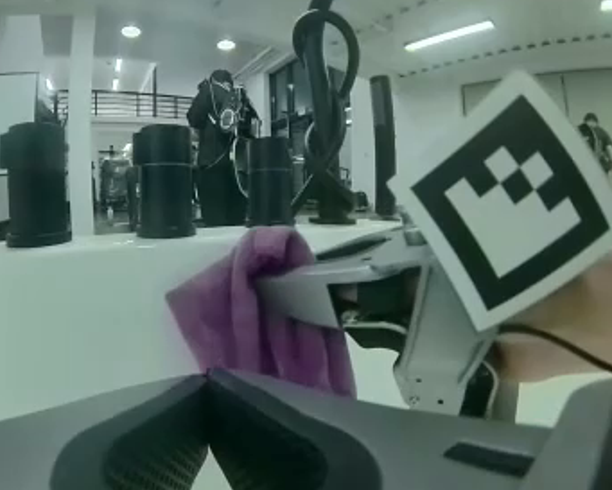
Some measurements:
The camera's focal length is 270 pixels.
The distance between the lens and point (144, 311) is 16.1 centimetres.
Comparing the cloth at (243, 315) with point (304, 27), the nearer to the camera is the cloth at (243, 315).
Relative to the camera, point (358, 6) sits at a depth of 279.6 centimetres.
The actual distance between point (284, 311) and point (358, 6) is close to 395.8 centimetres.
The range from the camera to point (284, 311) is 17.7 centimetres.
